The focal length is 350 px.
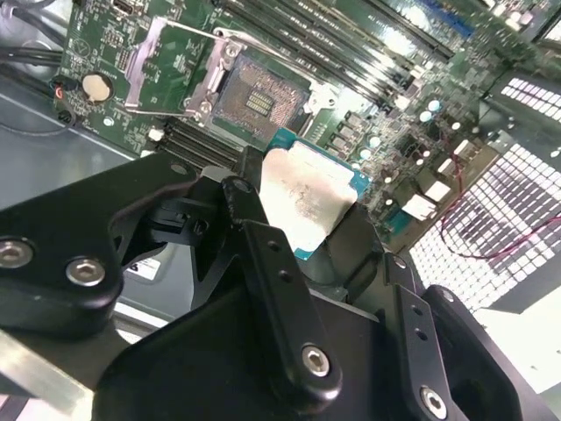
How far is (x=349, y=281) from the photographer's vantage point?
131 mm

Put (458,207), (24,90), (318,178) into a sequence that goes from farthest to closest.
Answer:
1. (24,90)
2. (458,207)
3. (318,178)

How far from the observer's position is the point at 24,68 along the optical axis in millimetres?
277

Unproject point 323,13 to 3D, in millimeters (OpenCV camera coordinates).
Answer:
(30, -132, 232)

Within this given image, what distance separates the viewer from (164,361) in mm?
57

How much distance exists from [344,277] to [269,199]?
44mm

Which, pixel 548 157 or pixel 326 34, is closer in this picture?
pixel 548 157

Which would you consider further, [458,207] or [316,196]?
[458,207]

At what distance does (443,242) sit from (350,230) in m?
0.150

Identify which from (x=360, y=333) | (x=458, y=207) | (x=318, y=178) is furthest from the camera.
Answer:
(x=458, y=207)

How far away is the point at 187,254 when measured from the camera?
241 mm

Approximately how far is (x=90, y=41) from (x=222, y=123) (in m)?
0.109

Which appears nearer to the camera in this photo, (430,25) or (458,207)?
(430,25)

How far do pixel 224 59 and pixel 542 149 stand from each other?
218 millimetres

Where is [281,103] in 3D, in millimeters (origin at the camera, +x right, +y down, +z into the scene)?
(2, -80, 265)

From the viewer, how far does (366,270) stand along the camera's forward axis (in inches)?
4.89

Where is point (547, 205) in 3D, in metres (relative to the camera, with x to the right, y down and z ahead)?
(0.152, -0.002, 0.194)

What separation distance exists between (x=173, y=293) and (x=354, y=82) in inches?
7.62

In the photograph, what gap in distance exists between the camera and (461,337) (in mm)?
98

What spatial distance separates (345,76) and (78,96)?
0.208 metres

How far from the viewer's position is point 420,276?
0.869 feet

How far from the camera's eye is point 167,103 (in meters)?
0.271

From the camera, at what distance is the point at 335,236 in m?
0.151
